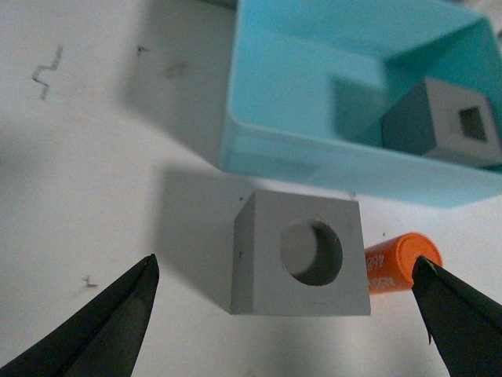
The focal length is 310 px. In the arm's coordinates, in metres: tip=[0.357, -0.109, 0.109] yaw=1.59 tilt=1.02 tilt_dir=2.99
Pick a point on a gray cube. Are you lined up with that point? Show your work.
Gray cube: pixel (279, 279)
Going straight down, the gripper lands at: (195, 316)
Error right in the image ≈ 0.043 m
Error up in the image ≈ 0.018 m
Image right, in the arm's axes = (cos(yaw), sin(yaw)) = (cos(1.59), sin(1.59)) = (-0.019, 1.000)
Image up, in the arm's axes = (-sin(yaw), cos(yaw)) = (-1.000, -0.019)
Move = error right × image right + error up × image up = 0.043 × (-0.019, 1.000) + 0.018 × (-1.000, -0.019) = (-0.019, 0.043) m
New position = tip + move = (0.357, -0.109) + (-0.019, 0.043) = (0.338, -0.066) m
Length of the move = √((-0.019)² + 0.043²) = 0.047 m
Lined up (within 0.02 m)? 0.047 ≥ 0.02, so no
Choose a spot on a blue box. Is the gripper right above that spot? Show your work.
Blue box: pixel (321, 67)
Going straight down, the gripper lands at: (195, 316)
Error right in the image ≈ 0.135 m
Error up in the image ≈ 0.314 m
Image right, in the arm's axes = (cos(yaw), sin(yaw)) = (cos(1.59), sin(1.59)) = (-0.019, 1.000)
Image up, in the arm's axes = (-sin(yaw), cos(yaw)) = (-1.000, -0.019)
Move = error right × image right + error up × image up = 0.135 × (-0.019, 1.000) + 0.314 × (-1.000, -0.019) = (-0.317, 0.129) m
New position = tip + move = (0.357, -0.109) + (-0.317, 0.129) = (0.040, 0.020) m
Length of the move = √((-0.317)² + 0.129²) = 0.342 m
Lined up (within 0.02 m)? 0.342 ≥ 0.02, so no
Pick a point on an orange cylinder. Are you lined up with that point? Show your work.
Orange cylinder: pixel (391, 259)
Going straight down, the gripper lands at: (195, 316)
Error right in the image ≈ 0.143 m
Error up in the image ≈ 0.042 m
Image right, in the arm's axes = (cos(yaw), sin(yaw)) = (cos(1.59), sin(1.59)) = (-0.019, 1.000)
Image up, in the arm's axes = (-sin(yaw), cos(yaw)) = (-1.000, -0.019)
Move = error right × image right + error up × image up = 0.143 × (-0.019, 1.000) + 0.042 × (-1.000, -0.019) = (-0.045, 0.142) m
New position = tip + move = (0.357, -0.109) + (-0.045, 0.142) = (0.312, 0.033) m
Length of the move = √((-0.045)² + 0.142²) = 0.149 m
Lined up (within 0.02 m)? 0.149 ≥ 0.02, so no
